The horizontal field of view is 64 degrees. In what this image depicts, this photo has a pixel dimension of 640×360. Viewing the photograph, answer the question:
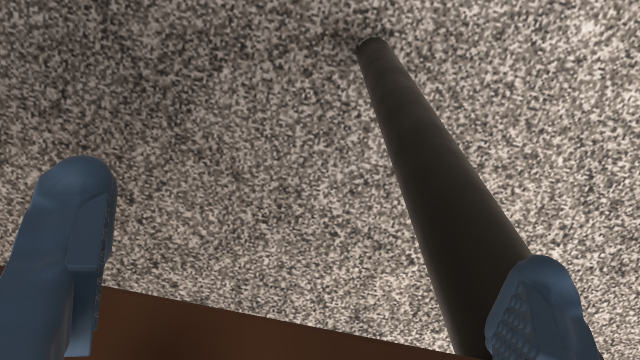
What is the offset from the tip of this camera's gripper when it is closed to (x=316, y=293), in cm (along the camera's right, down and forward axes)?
(-0.6, 22.5, 95.8)

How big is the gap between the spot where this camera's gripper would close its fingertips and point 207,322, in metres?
0.067

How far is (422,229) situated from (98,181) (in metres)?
0.247

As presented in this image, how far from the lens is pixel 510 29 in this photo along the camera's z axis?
2.820 feet

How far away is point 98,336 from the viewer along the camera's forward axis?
6.37 inches

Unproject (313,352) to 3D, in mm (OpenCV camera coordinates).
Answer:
(-2, 61, 179)

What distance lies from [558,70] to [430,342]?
64.0cm

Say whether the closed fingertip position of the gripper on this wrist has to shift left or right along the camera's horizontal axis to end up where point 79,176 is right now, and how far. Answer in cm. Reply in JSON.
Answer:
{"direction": "left", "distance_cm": 5.1}

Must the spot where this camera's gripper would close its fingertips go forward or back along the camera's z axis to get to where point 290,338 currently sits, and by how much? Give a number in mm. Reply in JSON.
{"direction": "forward", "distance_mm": 48}

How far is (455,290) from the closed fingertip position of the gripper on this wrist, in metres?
0.151

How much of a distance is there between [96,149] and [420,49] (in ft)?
2.027

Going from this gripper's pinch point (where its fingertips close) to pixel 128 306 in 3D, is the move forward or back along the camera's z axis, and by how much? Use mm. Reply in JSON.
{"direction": "forward", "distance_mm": 42}

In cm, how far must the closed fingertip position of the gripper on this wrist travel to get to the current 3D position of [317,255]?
92.7

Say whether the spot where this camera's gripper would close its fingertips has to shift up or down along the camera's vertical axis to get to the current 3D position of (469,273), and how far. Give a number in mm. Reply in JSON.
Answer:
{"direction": "down", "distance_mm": 29}

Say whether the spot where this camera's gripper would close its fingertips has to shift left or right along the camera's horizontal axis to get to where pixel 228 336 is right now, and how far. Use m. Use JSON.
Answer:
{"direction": "left", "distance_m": 0.030}

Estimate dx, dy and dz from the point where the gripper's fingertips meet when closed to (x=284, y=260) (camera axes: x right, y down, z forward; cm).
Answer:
(-7.2, 14.8, 92.1)

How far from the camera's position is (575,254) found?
3.452ft

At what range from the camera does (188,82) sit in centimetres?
89.6

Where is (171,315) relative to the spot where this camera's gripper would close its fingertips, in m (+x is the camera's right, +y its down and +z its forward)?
(-0.051, 0.028, 0.044)

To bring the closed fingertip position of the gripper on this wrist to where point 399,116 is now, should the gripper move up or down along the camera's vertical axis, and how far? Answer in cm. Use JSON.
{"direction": "up", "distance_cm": 8.1}
